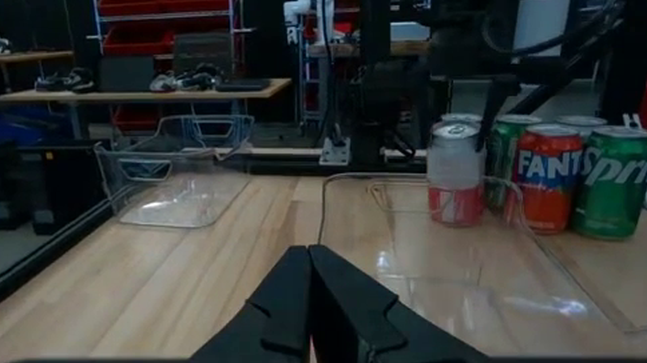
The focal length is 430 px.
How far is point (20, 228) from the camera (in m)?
2.754
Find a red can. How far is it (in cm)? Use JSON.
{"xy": [550, 148], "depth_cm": 47.8}
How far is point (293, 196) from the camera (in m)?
0.671
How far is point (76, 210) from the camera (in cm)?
257.4
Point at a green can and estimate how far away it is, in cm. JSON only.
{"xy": [622, 148], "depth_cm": 45.6}
